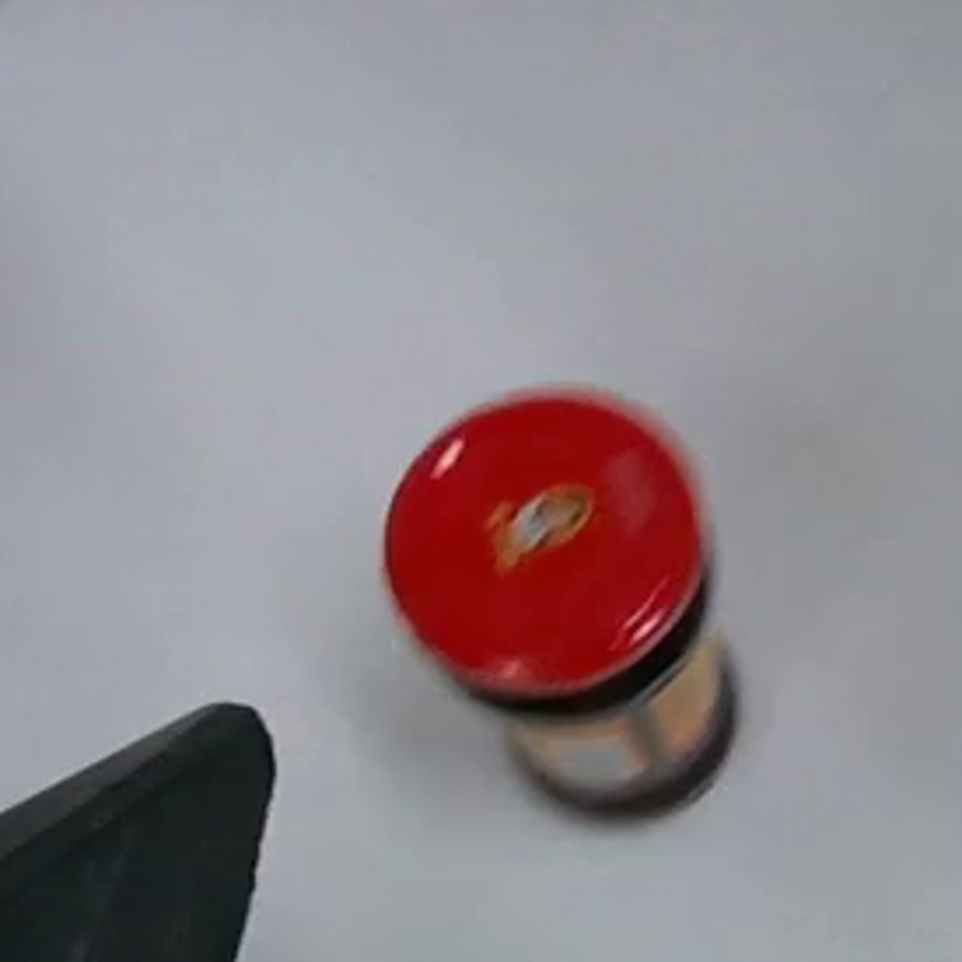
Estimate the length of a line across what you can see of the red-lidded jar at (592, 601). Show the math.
Physical size ≈ 5.8 cm
Endpoints: (414, 632), (707, 582)
Size in the image = √((707 - 414)² + (632 - 582)²) = 297 px
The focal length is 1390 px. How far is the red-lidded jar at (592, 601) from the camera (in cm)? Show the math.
Distance = focal length · physical size / size in the image = 1390 · 5.8 / 297 = 27.1 cm
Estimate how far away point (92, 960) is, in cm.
10.7
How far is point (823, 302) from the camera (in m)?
0.44
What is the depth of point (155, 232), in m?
0.48
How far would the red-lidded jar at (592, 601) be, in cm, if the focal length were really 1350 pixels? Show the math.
Distance = focal length · physical size / size in the image = 1350 · 5.8 / 297 = 26.4 cm
